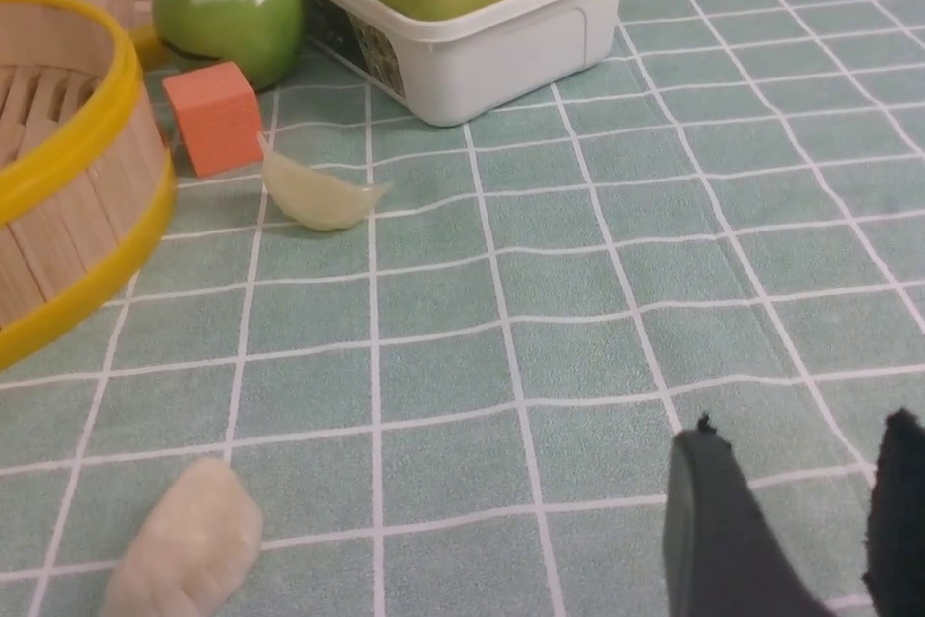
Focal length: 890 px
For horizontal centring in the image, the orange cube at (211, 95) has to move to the right.
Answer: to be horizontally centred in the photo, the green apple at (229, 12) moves right.
